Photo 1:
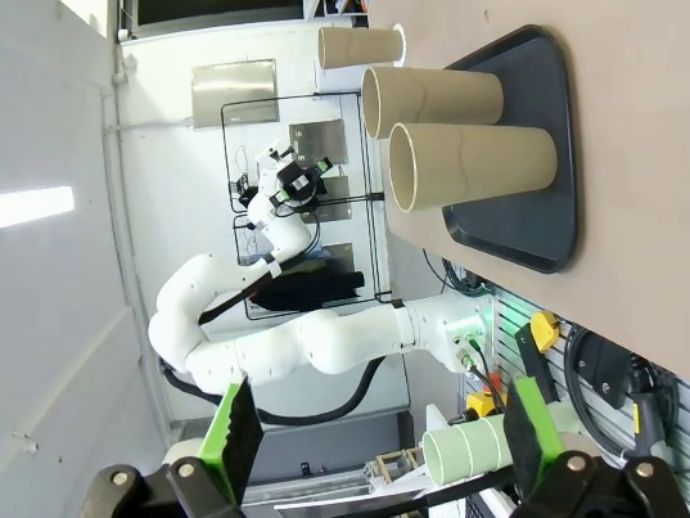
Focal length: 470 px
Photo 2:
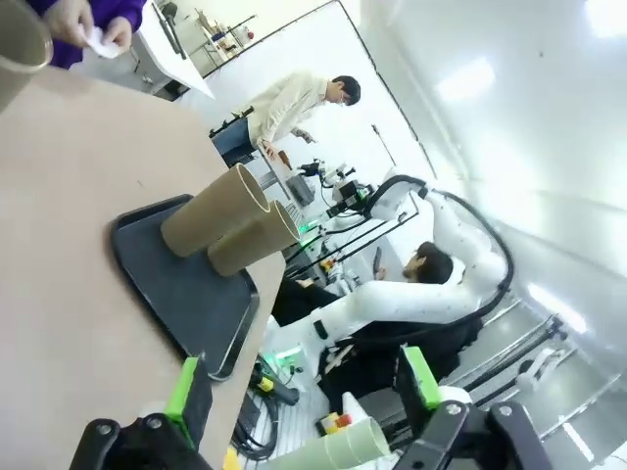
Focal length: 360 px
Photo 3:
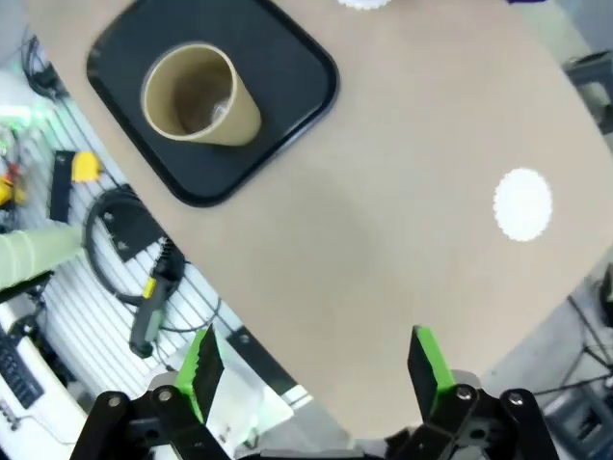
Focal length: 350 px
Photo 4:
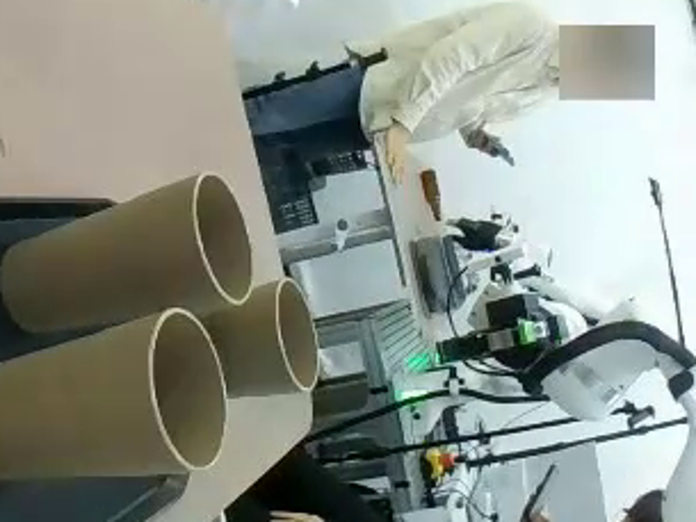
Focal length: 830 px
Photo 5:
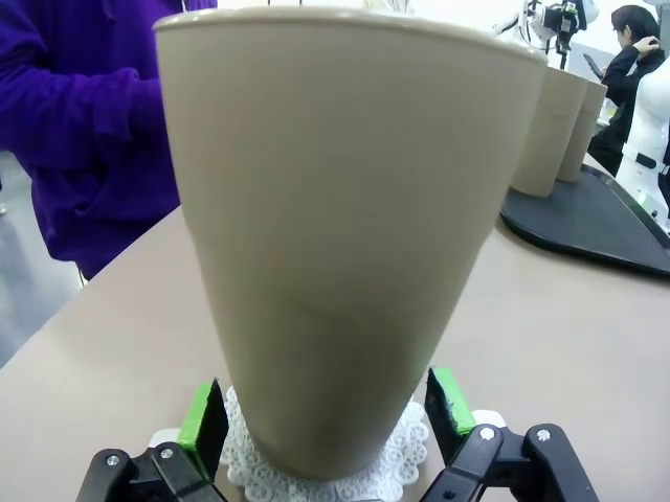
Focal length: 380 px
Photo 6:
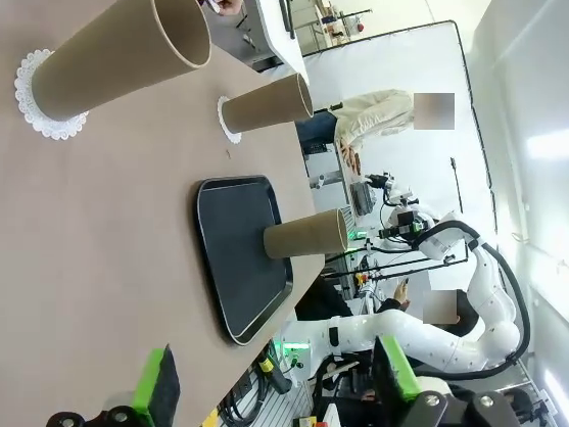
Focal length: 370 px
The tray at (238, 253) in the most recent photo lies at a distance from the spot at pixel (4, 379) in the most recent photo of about 45cm.
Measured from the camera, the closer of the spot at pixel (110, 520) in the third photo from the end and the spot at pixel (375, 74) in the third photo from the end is the spot at pixel (110, 520) in the third photo from the end.
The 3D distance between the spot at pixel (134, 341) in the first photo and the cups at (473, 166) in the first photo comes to 418cm.
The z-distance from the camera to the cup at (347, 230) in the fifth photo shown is 6cm.
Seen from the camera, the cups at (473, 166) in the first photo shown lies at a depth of 41cm.
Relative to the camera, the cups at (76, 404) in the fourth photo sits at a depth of 39cm.
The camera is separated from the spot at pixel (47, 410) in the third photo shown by 60cm.
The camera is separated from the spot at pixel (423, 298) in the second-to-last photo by 8cm.
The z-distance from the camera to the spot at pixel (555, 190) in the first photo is 44cm.
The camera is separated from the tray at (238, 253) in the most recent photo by 62cm.
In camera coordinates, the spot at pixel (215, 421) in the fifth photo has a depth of 12cm.
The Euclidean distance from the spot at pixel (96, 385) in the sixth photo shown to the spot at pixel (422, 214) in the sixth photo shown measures 98cm.
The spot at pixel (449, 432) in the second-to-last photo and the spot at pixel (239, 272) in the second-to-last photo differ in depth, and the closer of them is the spot at pixel (239, 272) in the second-to-last photo.
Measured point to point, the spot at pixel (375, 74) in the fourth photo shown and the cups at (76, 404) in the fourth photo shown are 204cm apart.
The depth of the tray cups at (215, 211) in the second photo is 49cm.
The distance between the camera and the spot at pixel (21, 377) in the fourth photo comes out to 41cm.
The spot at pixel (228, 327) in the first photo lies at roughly 428cm from the camera.
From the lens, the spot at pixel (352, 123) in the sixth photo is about 234cm away.
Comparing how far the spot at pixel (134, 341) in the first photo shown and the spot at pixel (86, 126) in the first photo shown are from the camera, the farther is the spot at pixel (134, 341) in the first photo shown.
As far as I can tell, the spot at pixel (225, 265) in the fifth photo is 7cm from the camera.
